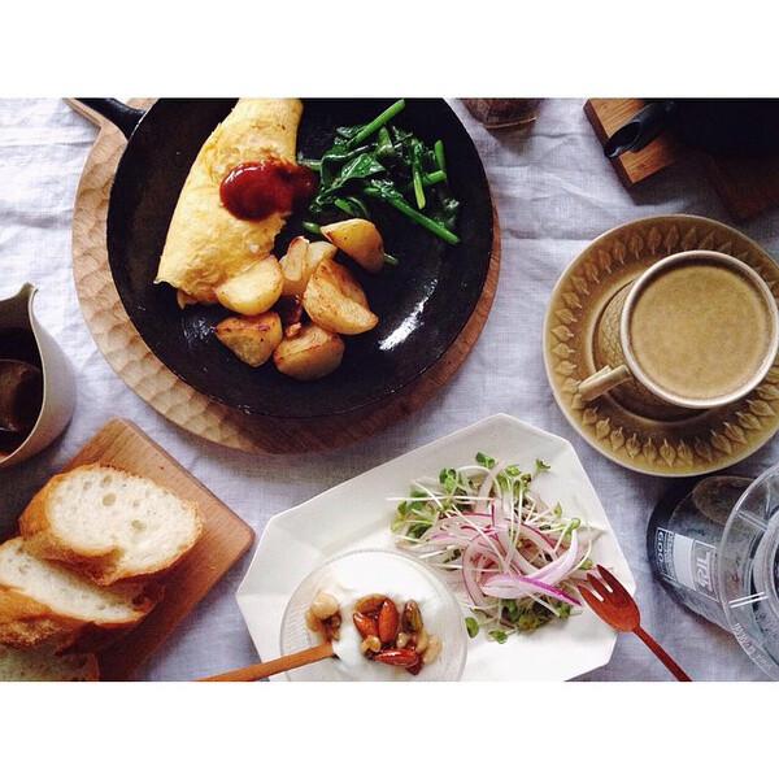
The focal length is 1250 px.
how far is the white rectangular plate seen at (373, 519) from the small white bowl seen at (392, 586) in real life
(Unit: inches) Roughly 2.0 in.
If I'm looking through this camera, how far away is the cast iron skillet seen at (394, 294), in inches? The depth is 27.7 in.
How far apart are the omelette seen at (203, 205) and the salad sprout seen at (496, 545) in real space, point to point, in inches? Close to 9.7 in.
